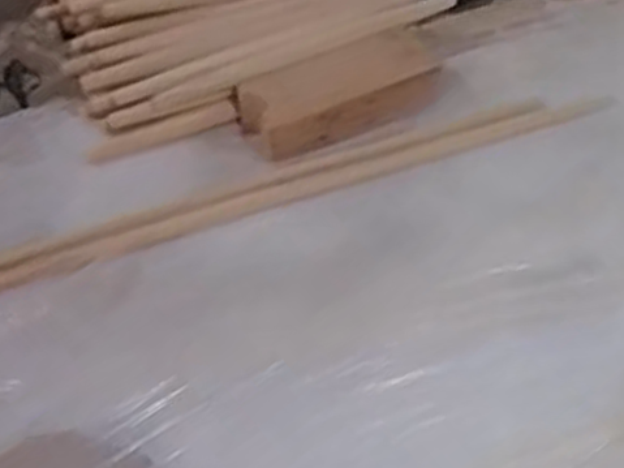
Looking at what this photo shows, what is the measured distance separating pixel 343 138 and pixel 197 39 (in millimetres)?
206

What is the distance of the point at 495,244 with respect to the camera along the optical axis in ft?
3.120

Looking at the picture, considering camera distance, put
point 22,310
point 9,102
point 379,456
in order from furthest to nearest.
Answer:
point 9,102
point 22,310
point 379,456

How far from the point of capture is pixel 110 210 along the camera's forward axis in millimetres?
1040

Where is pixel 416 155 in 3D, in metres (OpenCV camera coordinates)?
(0.109, -0.081, 1.042)

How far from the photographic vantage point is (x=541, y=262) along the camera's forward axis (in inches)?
36.89

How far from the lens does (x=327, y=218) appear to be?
3.211 ft

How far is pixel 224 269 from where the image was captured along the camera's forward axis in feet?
3.105

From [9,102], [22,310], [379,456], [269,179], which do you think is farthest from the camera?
[9,102]

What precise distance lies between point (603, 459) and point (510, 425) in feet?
0.257

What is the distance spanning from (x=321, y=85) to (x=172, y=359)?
351mm

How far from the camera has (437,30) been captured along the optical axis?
1135 mm

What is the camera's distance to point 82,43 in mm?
1138

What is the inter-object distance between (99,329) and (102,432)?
0.347ft

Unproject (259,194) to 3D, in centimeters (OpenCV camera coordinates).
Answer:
(-5.4, -4.0, 101.8)

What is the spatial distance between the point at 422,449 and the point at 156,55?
53.4 centimetres

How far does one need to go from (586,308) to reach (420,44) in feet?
1.205

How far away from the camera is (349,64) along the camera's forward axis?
1.077 meters

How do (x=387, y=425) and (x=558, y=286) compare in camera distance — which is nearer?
(x=387, y=425)

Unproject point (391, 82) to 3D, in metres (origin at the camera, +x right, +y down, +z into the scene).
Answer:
(0.084, -0.160, 1.062)

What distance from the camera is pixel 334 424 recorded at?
2.743 ft

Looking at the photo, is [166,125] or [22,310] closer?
[22,310]

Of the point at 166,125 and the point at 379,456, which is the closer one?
the point at 379,456
